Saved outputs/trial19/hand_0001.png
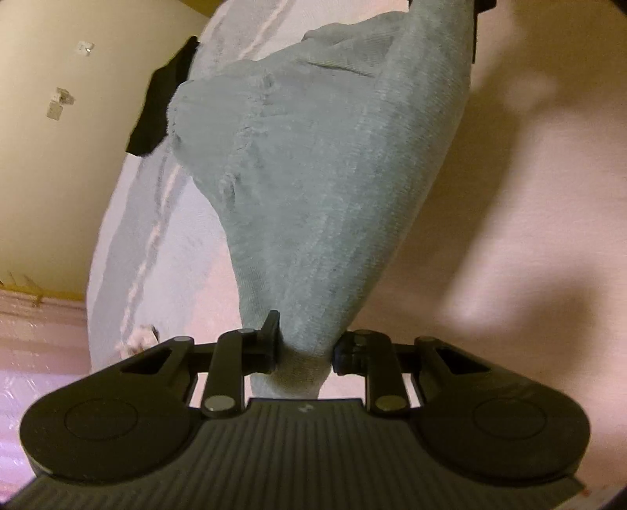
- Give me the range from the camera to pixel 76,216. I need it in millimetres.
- 1507 mm
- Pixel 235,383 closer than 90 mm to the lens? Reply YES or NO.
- YES
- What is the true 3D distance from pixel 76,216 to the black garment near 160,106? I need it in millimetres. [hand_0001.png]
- 1467 mm
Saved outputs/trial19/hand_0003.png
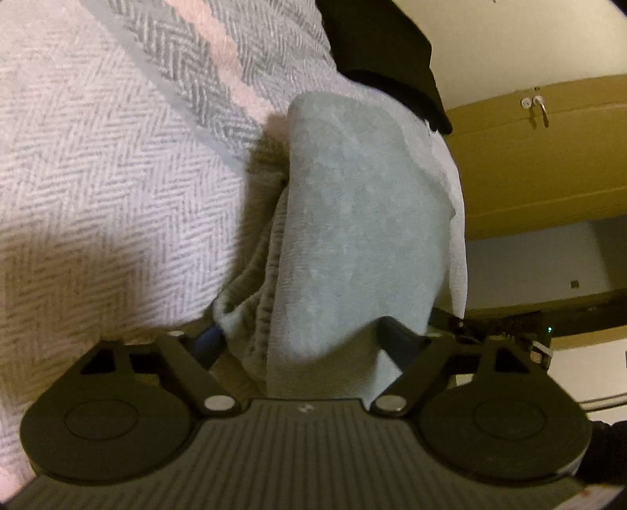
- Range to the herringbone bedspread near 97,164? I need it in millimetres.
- 99 mm
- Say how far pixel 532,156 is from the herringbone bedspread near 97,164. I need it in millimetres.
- 1700 mm
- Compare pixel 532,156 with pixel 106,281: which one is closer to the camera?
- pixel 106,281
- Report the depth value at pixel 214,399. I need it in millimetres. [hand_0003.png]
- 65 mm
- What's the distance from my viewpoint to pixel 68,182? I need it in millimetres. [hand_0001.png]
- 1361 mm
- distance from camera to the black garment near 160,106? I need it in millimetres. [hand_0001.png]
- 652 mm
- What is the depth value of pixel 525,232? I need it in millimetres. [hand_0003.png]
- 1605 mm
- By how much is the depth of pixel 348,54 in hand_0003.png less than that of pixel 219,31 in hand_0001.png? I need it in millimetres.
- 269 mm
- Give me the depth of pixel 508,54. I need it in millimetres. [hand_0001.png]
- 150 mm
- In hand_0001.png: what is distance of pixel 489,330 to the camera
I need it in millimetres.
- 151 mm
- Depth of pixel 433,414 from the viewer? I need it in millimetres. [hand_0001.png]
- 57 mm
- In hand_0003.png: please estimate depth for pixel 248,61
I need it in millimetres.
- 168 mm
